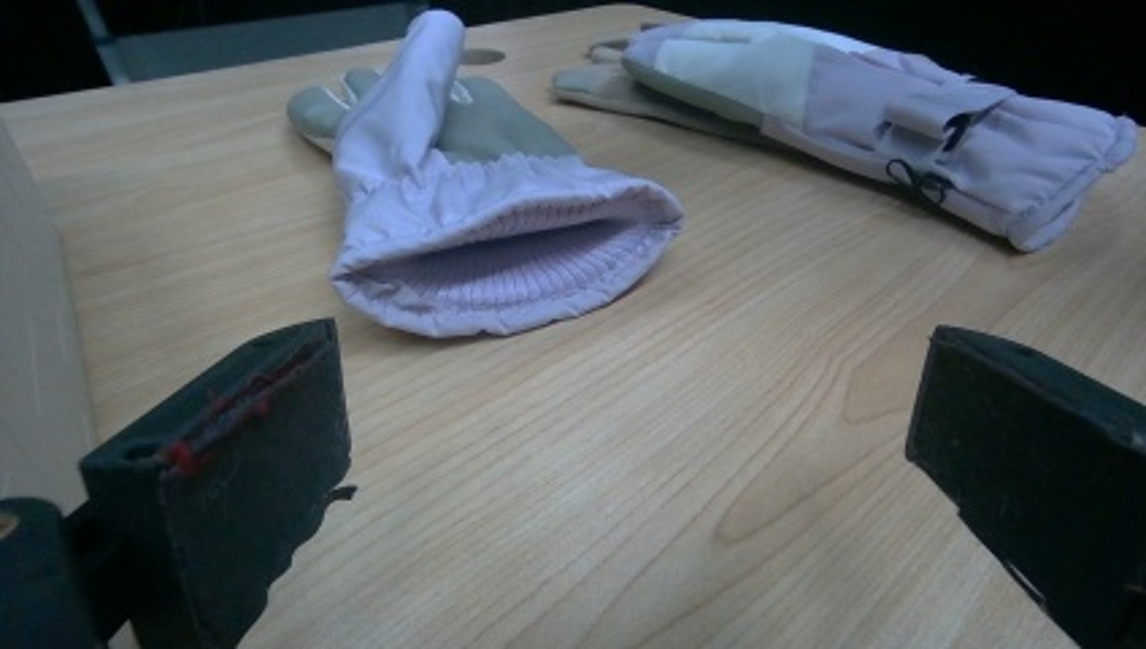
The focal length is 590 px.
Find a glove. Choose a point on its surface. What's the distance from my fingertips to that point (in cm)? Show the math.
Where the fingertips would meet: pixel (623, 363), depth ≈ 11.4 cm
Glove: pixel (993, 152), depth ≈ 24.3 cm
Forward = object depth - fingertip depth = 24.3 - 11.4 = 12.9 cm
Right of the fingertips ≈ 16.6 cm
Down from the fingertips ≈ -7.9 cm
Straight-line distance = √(forward² + right² + down²) = √(12.9² + 16.6² + (-7.9)²) = 22.5 cm
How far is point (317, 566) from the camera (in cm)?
13.2
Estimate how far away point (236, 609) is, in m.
0.06
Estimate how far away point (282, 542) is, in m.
0.07
